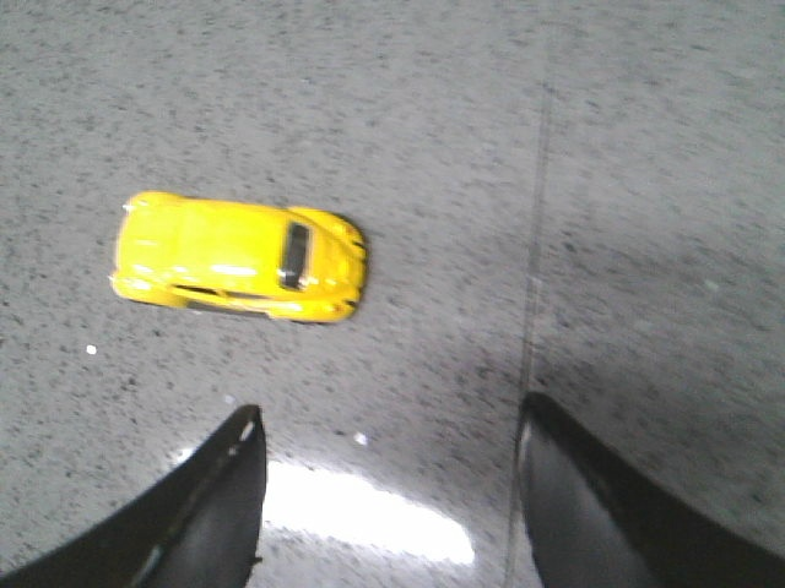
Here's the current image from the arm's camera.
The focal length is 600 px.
Input: How far into the scene is the yellow beetle seen at 189,251, counting from the camera?
Output: Around 9.4 inches.
Input: What gripper opening do I need for the yellow beetle seen at 189,251?
Output: 1.7 inches
Input: What size is the yellow beetle seen at 189,251 along its longest edge?
Output: It measures roughly 4.1 inches.
